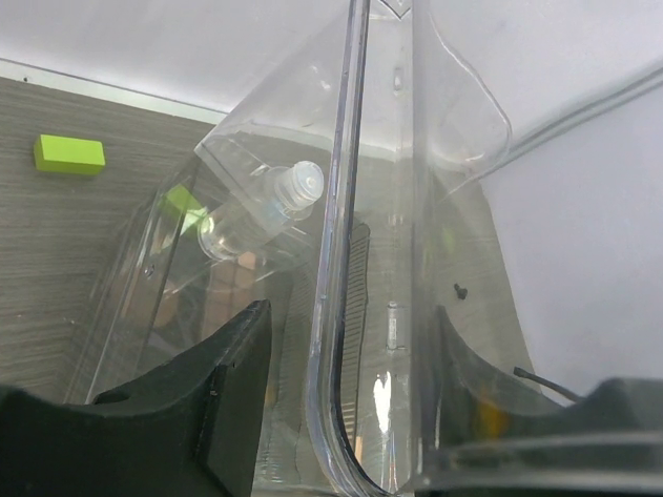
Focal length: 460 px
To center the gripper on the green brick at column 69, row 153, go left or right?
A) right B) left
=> B
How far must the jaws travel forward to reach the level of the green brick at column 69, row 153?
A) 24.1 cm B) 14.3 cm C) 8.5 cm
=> A
